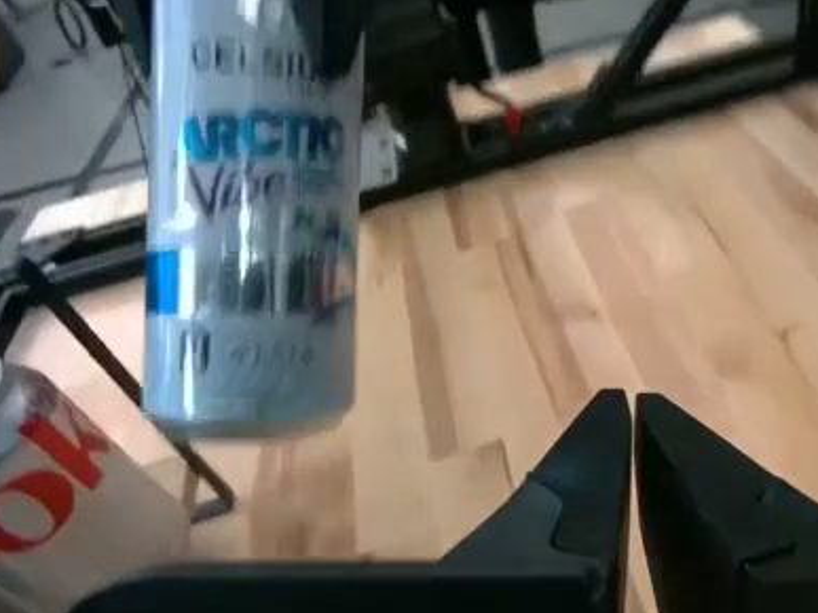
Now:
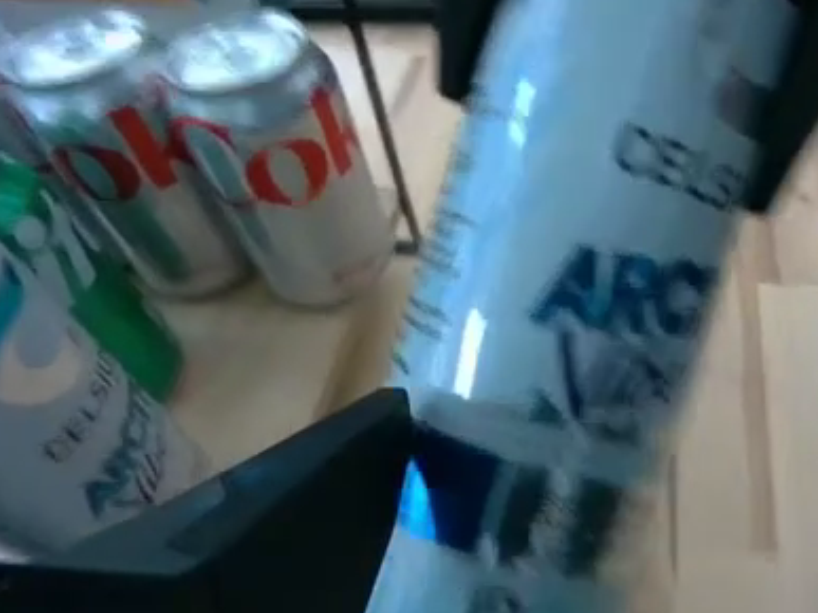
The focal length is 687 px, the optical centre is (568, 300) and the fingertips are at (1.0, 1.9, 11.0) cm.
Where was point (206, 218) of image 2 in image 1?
out of view
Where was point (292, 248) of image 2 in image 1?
[56, 580]
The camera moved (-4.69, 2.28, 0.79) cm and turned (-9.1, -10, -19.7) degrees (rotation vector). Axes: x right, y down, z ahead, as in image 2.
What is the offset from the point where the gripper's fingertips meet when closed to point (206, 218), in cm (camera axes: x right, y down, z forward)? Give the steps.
In image 1: out of view, so can't triangulate
Estimated depth ≈ 30.5 cm
Right of the camera = (x − centre x) × depth ÷ focal length = (206 − 568) × 30.5 ÷ 687 = -16.1 cm
Down from the camera = (y − centre y) × depth ÷ focal length = (218 − 300) × 30.5 ÷ 687 = -3.6 cm
From the fingertips = (right, down, depth) − fingertips = (-16.1, -3.6, 30.5) − (1.0, 1.9, 11.0) = (-17.1, -5.5, 19.5) cm
Would the fingertips close on that exact spot? no
